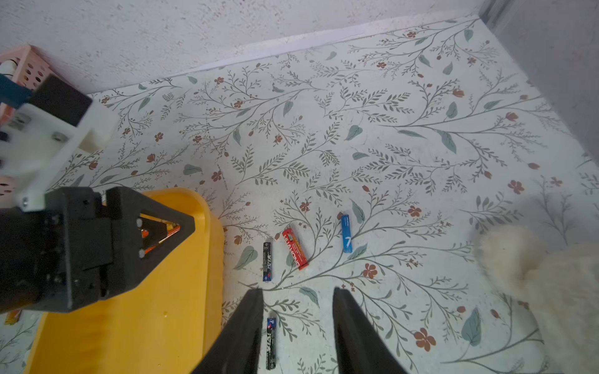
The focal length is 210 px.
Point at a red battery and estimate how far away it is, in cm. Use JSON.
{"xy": [294, 248], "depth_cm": 25.1}
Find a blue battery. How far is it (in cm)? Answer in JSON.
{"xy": [346, 234], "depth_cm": 25.3}
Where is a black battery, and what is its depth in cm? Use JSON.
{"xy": [267, 260], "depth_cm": 25.4}
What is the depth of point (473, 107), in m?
0.31
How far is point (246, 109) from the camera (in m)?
0.37
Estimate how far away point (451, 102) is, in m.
0.32
